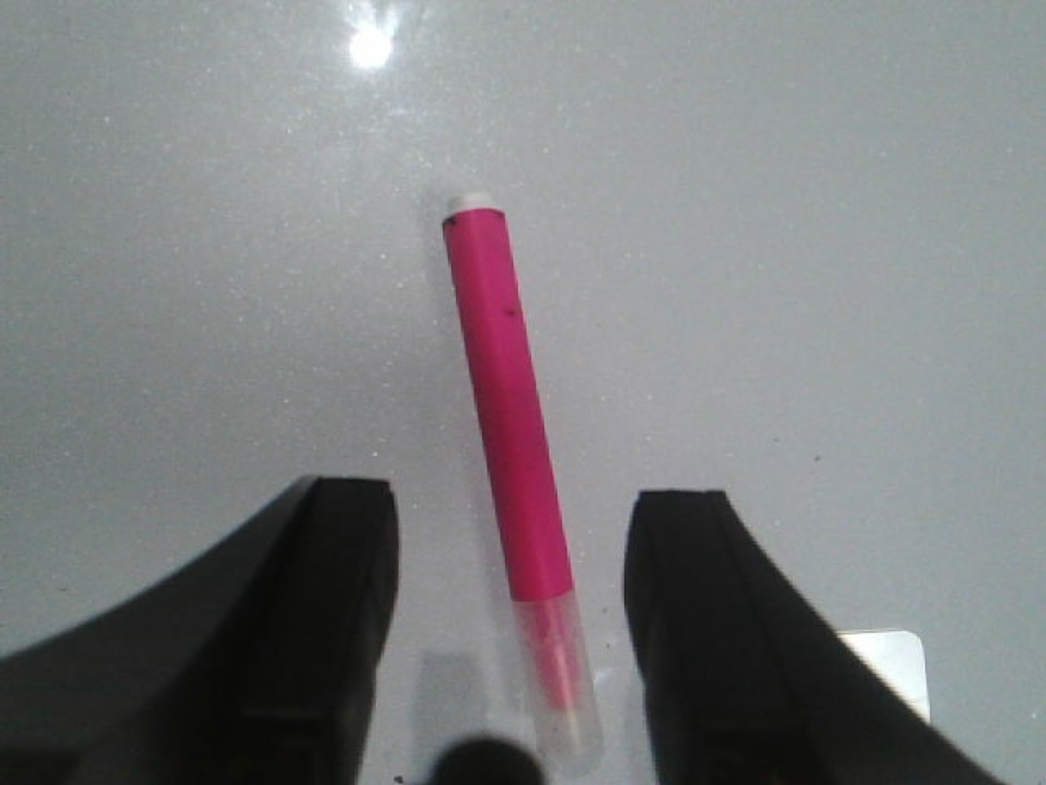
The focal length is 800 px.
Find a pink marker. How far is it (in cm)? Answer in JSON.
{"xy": [474, 229], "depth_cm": 19.0}
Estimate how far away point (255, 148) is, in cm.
20.4
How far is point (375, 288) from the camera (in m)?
0.202
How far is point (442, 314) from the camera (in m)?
0.202
